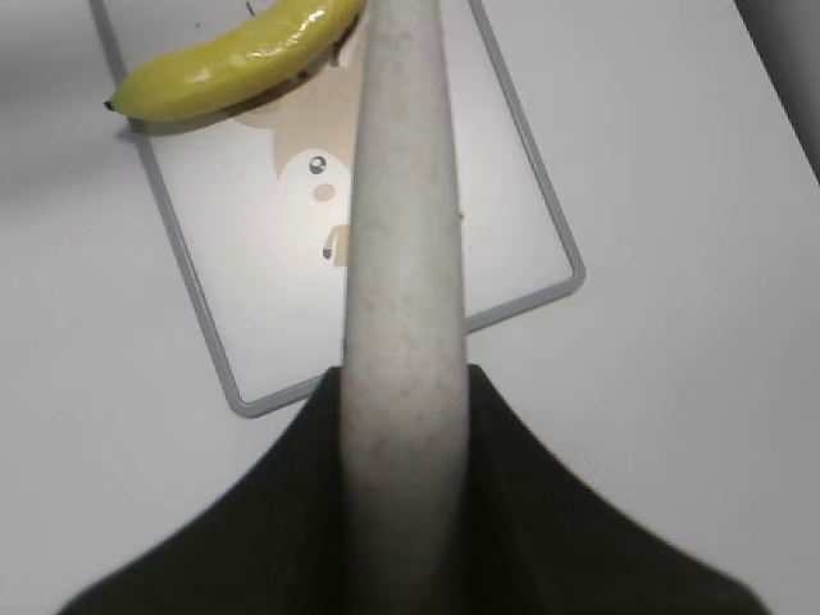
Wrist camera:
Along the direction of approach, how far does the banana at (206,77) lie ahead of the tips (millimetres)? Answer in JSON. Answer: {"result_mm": 267}
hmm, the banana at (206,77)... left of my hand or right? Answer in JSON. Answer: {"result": "left"}
